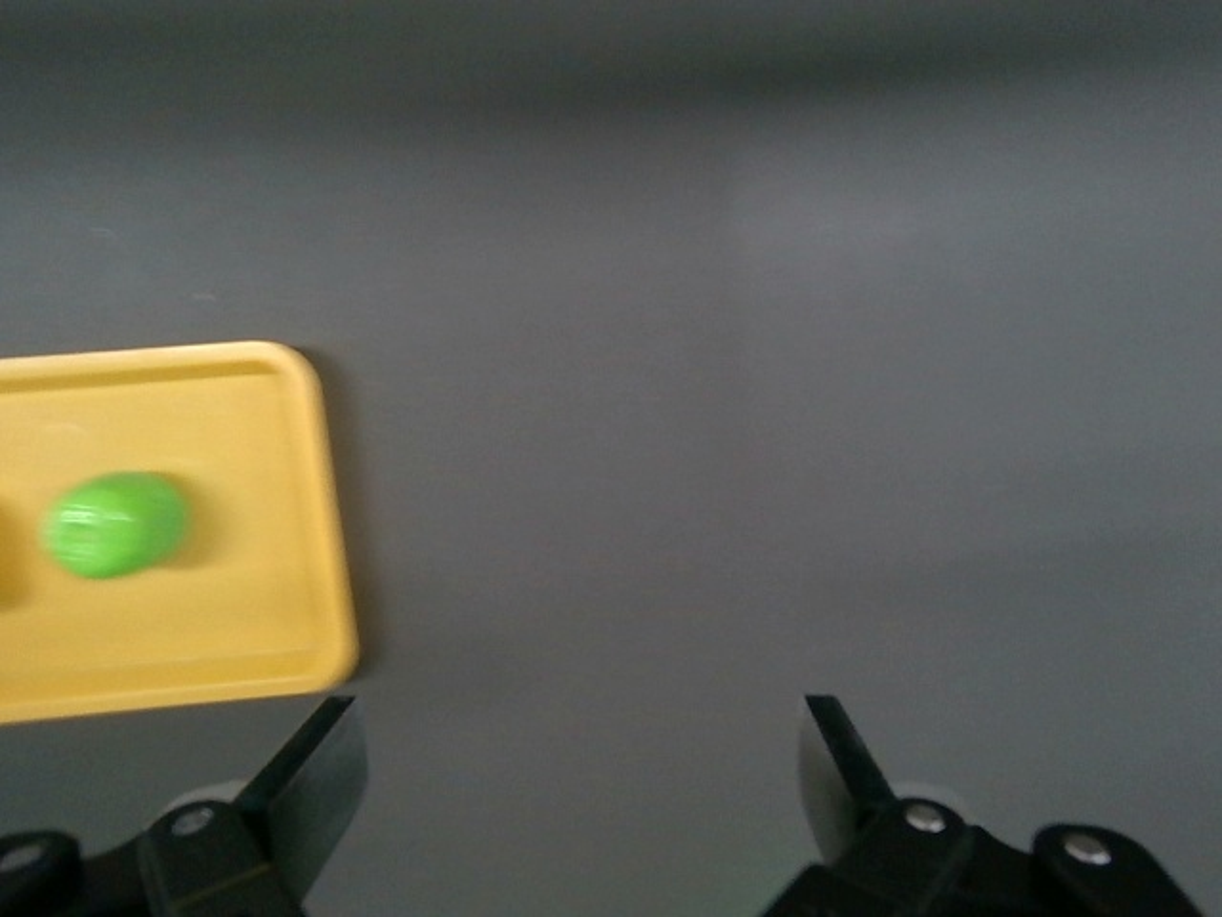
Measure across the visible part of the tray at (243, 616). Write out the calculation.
Physical size ≈ 26.2 cm
Edges: (154, 350), (180, 704)
Apparent size = √((180 - 154)² + (704 - 350)²) = 355 px
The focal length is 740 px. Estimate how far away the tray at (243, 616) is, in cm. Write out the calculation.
Depth = focal length × physical size / apparent size = 740 × 26.2 / 355 = 54.6 cm
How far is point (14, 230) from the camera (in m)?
0.513
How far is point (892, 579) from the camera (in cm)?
60.5
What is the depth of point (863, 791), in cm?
11.5
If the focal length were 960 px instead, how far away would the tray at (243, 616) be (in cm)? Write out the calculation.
Depth = focal length × physical size / apparent size = 960 × 26.2 / 355 = 70.9 cm
